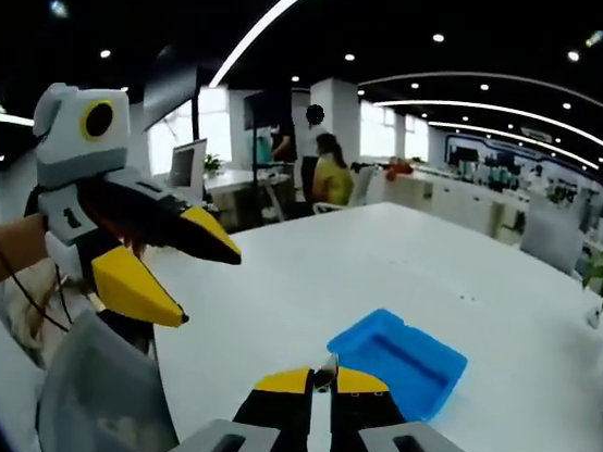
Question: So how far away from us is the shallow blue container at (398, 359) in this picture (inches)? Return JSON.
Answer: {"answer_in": 11.0}

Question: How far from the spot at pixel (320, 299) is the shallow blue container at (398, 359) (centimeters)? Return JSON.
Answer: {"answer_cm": 20.1}

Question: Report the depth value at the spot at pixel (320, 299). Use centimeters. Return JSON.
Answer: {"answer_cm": 44.3}

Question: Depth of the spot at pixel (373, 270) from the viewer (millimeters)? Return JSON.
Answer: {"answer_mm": 541}

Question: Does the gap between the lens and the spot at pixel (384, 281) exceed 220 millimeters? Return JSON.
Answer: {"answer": true}

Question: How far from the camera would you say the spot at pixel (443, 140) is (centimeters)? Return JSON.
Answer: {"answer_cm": 507.8}

